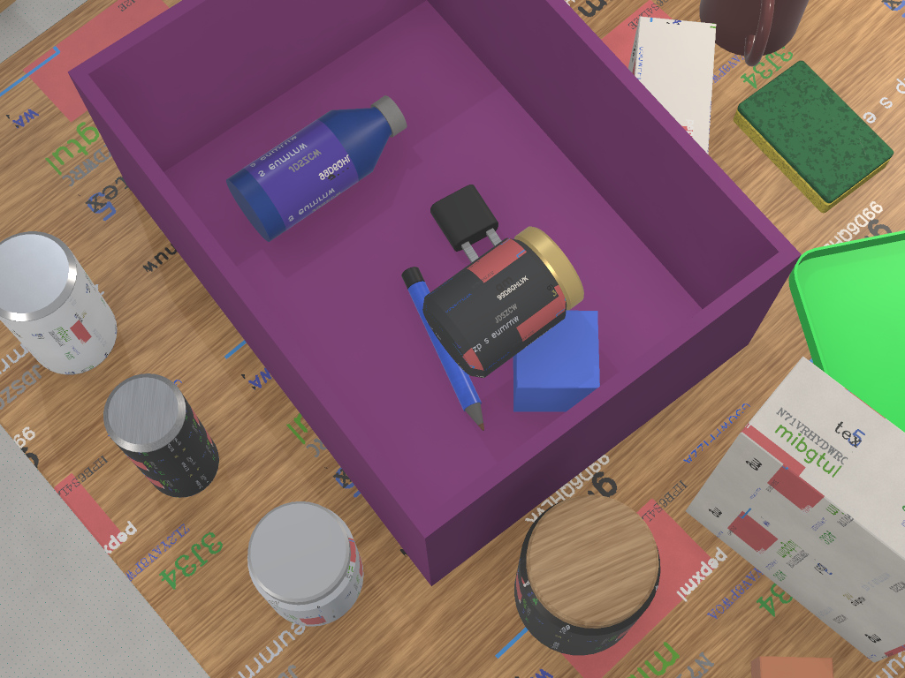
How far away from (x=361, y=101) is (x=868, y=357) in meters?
0.443

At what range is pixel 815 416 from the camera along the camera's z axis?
2.566 feet

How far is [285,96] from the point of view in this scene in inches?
42.92

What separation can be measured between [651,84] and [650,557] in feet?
1.216

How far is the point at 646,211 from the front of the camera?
39.38 inches

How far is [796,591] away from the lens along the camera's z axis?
934 millimetres

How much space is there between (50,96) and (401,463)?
42.3 cm

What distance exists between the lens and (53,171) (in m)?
1.072

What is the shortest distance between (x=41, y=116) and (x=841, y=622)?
72.5 cm

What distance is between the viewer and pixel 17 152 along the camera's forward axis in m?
1.078

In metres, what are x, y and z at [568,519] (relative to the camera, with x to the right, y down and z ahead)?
(0.073, 0.113, 0.842)

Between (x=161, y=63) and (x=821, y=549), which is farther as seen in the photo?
(x=161, y=63)

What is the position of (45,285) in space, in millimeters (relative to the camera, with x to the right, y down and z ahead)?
(-274, -36, 907)

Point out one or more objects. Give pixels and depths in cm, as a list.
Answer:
- sponge (812,136): 105.0 cm
- bottle (314,166): 100.8 cm

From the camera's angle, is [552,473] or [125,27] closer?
[552,473]

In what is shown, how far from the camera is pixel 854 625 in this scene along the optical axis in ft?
2.966

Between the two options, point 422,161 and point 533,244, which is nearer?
point 533,244

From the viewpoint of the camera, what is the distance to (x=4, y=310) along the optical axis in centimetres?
90.1
